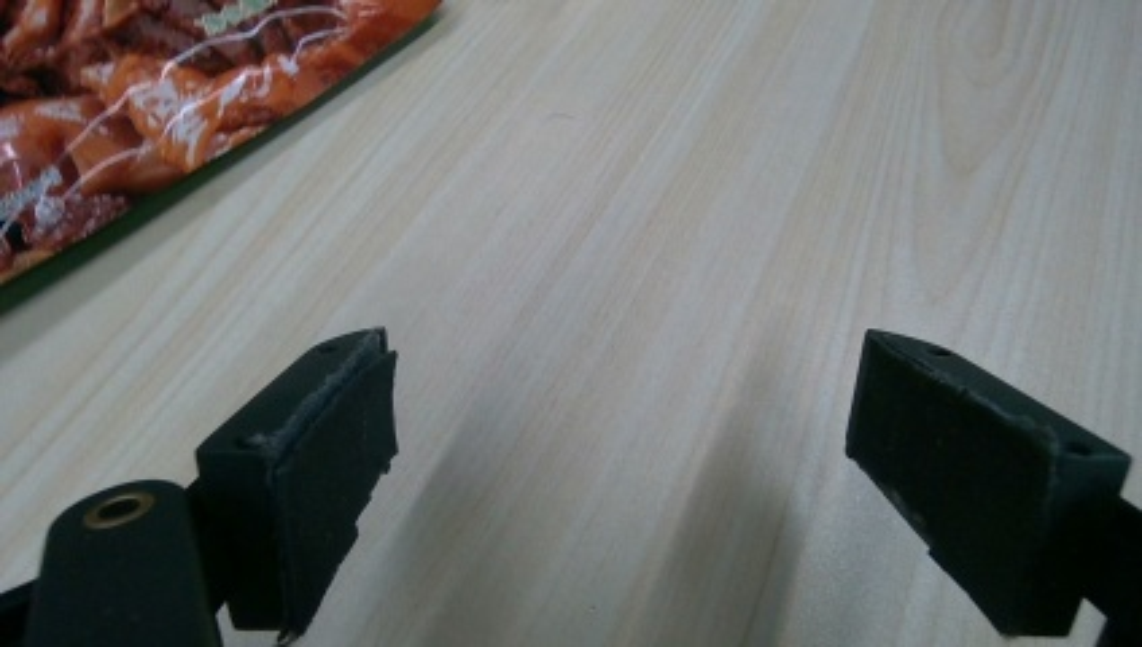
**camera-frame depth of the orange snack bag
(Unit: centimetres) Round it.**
14 cm

